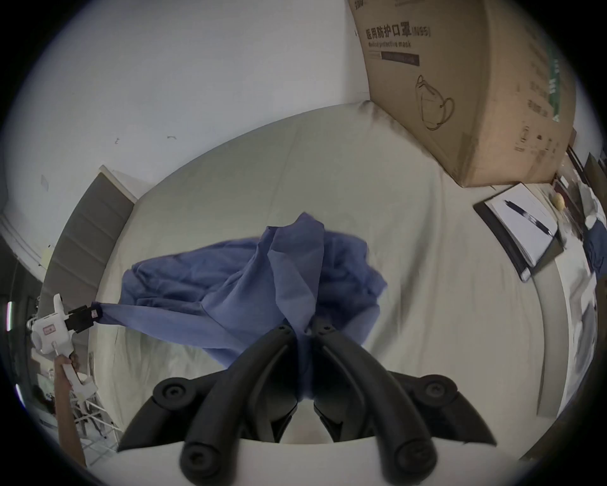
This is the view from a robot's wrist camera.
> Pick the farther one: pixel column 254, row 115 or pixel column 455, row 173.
Pixel column 254, row 115 is the farther one.
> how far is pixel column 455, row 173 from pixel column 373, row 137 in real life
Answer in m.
That's roughly 0.23 m.
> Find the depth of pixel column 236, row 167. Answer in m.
Somewhere near 0.49 m.
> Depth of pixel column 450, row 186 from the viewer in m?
Looks like 0.26 m.
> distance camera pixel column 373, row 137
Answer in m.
Pixel column 373, row 137 sits about 0.39 m away.
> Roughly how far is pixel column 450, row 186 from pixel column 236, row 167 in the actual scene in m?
Roughly 0.55 m.
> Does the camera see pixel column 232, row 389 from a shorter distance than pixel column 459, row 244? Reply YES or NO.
YES
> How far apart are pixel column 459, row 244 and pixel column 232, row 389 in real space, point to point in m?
I get 0.30 m.
